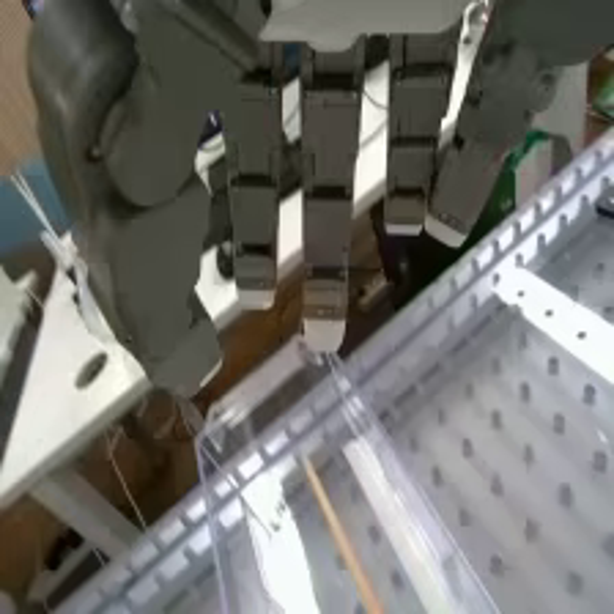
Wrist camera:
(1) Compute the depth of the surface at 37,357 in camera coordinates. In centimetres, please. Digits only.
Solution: 72.6
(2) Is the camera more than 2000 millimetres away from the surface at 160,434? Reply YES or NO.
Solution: NO.
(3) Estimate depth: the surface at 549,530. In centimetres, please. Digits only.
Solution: 21.9
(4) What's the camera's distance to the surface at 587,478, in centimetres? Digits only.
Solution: 22.7
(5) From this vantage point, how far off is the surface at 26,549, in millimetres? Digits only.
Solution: 1351
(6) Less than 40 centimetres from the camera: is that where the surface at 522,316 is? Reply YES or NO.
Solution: YES.
